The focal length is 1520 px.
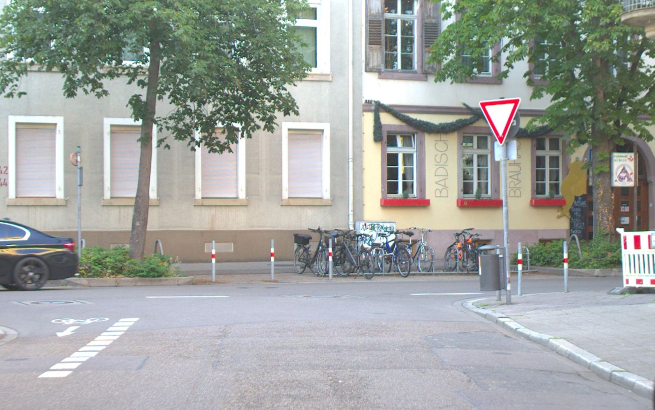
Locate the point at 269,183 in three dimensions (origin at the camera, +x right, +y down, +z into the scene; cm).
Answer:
(-159, -58, 4167)

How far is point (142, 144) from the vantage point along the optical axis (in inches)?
1591

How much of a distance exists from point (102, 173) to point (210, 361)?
2486 centimetres

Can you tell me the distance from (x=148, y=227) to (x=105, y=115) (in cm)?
648

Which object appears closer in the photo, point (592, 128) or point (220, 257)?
point (592, 128)

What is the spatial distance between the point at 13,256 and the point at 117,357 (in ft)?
45.6

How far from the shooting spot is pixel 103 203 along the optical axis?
39.8 meters

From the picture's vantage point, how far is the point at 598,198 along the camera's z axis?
150 ft

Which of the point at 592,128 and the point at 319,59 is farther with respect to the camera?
the point at 592,128

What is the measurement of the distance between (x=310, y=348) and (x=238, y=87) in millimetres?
19846

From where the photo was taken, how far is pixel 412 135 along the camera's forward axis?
1720 inches

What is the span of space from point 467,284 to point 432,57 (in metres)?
12.8

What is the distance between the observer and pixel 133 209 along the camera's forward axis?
40.1 meters

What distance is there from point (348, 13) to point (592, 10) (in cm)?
724

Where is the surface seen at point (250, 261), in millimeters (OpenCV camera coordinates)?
(-2085, 1519, 41104)

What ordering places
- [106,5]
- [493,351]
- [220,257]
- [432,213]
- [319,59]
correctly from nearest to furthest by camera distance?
1. [493,351]
2. [106,5]
3. [319,59]
4. [220,257]
5. [432,213]

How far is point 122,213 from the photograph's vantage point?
4000 centimetres

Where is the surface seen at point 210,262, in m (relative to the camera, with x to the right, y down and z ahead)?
(-3.10, 1.52, 40.39)

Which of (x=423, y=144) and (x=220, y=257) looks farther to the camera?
(x=423, y=144)

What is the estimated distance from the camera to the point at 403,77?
142 feet

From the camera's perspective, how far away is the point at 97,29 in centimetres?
3135

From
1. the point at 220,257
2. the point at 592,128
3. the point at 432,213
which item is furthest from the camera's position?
the point at 432,213

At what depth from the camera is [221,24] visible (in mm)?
32980
